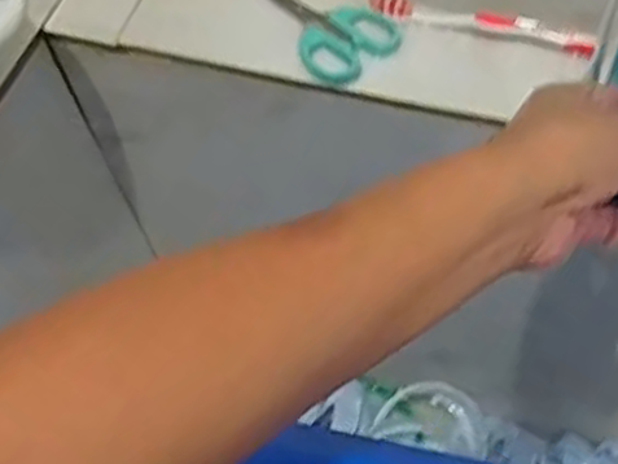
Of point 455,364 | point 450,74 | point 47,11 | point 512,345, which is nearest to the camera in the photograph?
point 450,74

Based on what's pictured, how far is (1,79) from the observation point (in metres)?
0.599

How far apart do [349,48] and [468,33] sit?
3.20 inches

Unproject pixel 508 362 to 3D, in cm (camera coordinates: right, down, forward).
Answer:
(17.9, 11.7, 79.9)

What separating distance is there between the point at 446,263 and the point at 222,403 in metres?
0.095

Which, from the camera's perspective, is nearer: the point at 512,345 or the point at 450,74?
the point at 450,74

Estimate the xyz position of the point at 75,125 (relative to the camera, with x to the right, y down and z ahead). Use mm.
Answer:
(-177, -81, 688)

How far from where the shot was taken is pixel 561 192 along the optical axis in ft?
1.068

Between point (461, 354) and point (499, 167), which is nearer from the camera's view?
point (499, 167)

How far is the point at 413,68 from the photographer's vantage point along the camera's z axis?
1.914 ft

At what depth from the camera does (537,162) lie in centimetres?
32.0

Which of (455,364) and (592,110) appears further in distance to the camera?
(455,364)

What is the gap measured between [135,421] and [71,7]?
476 millimetres

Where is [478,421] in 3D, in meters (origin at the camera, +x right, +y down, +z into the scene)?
(0.158, 0.177, 0.831)

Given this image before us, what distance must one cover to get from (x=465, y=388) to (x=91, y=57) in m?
0.460

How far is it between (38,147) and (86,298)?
419 millimetres

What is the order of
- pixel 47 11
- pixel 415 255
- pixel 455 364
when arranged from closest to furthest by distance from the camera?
pixel 415 255, pixel 47 11, pixel 455 364

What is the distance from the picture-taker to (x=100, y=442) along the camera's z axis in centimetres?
23.1

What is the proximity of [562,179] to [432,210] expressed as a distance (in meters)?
0.060

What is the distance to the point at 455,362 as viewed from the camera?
0.853m

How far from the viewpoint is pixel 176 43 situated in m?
0.623

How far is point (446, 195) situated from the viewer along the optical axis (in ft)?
0.988

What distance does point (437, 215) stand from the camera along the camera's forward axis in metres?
0.298
